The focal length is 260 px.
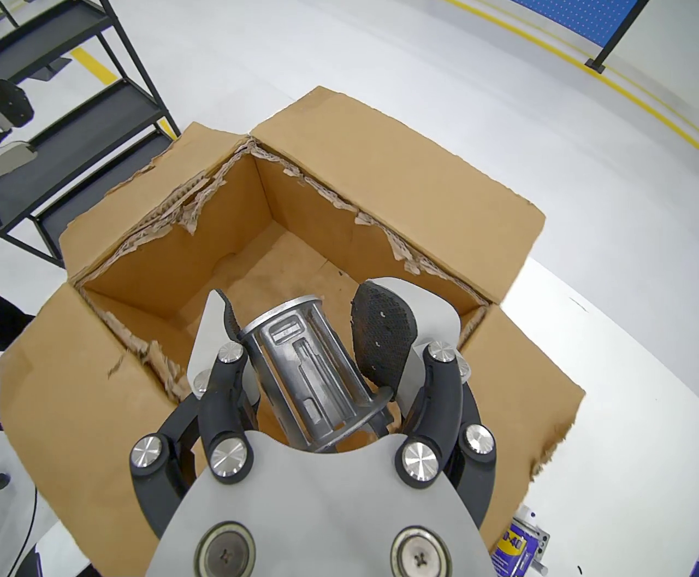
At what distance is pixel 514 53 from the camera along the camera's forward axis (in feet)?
5.577

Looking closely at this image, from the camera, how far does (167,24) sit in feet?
5.783

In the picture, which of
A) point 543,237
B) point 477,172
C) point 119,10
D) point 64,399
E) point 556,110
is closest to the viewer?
point 64,399

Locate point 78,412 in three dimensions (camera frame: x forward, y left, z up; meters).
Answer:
(0.192, 0.196, -0.100)

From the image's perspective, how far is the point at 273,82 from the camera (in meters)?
1.554

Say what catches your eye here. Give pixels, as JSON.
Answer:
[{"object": "white table", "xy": [627, 436]}]

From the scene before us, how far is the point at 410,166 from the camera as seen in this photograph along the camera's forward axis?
0.878ft

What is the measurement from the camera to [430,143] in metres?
0.280

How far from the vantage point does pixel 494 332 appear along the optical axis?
8.57 inches

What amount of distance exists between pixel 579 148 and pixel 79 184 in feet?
8.608

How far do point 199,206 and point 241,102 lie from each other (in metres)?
1.603

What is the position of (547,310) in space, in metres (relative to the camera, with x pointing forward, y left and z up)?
(0.384, -0.321, -0.044)

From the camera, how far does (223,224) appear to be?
331 mm

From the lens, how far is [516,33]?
1794mm

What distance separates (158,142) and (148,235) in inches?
56.65

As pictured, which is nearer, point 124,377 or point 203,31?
point 124,377

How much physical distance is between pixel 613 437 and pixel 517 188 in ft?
4.332

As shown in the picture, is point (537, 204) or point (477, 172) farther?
point (537, 204)
